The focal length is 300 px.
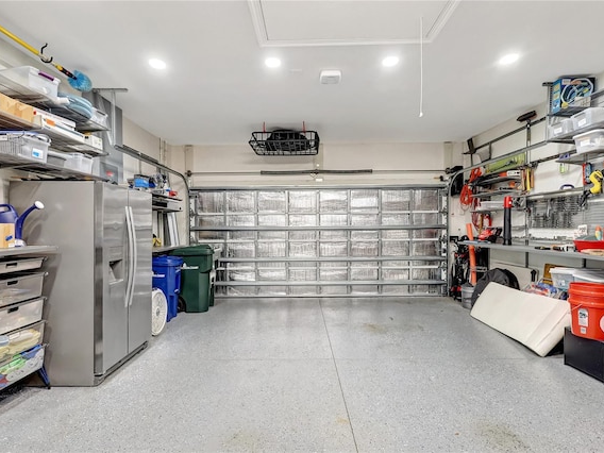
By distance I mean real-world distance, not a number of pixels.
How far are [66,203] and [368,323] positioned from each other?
11.9 ft

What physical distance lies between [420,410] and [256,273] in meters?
4.02

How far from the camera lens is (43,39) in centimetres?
244

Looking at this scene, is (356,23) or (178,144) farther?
(178,144)

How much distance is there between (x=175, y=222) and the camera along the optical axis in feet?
17.9

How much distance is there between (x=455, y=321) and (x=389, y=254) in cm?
182

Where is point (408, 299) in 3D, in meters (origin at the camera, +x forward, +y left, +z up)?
(5.46, -1.97, -1.34)

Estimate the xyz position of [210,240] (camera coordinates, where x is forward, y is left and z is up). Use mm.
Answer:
(5760, 1795, -280)

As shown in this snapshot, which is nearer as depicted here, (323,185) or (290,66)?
(290,66)

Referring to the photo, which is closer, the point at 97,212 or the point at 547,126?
the point at 97,212

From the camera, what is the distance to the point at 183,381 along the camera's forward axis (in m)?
2.53

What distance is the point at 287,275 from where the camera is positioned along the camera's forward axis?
573 cm

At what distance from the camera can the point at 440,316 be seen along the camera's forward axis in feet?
14.4

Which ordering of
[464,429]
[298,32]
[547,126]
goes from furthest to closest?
[547,126] > [298,32] > [464,429]

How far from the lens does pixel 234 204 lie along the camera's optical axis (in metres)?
5.72

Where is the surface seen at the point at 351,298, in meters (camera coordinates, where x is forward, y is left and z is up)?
(5.59, -0.93, -1.36)

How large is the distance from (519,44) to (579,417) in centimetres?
292

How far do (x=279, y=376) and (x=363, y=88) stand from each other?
10.3 ft

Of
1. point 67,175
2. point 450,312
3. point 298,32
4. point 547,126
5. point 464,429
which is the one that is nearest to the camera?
point 464,429

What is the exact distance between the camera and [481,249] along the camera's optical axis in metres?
5.11

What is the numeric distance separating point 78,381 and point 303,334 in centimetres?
222

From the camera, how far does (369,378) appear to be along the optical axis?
2.57 meters

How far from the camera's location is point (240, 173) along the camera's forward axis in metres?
5.76
